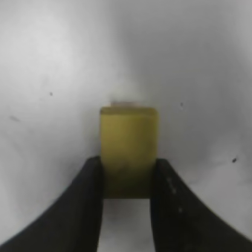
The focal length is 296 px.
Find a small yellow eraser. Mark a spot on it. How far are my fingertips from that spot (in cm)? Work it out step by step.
Where the fingertips would meet: pixel (125, 178), depth ≈ 12.0 cm
Small yellow eraser: pixel (129, 142), depth ≈ 11.7 cm
Forward = object depth - fingertip depth = 11.7 - 12.0 = -0.3 cm
Right of the fingertips ≈ 0.1 cm
Down from the fingertips ≈ -1.5 cm
Total distance = sqrt(forward^2 + right^2 + down^2) = sqrt((-0.3)^2 + 0.1^2 + (-1.5)^2) = 1.5 cm
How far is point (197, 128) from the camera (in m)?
0.135
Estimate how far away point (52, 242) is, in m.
0.066
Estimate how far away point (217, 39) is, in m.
0.126
